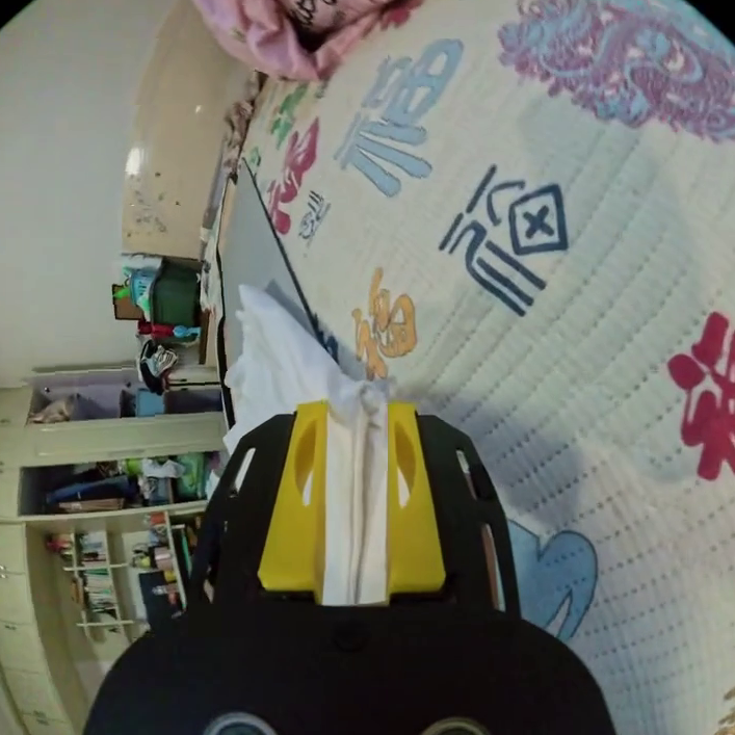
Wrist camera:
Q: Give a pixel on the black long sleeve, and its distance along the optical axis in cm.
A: No black long sleeve in view, so I can't say.
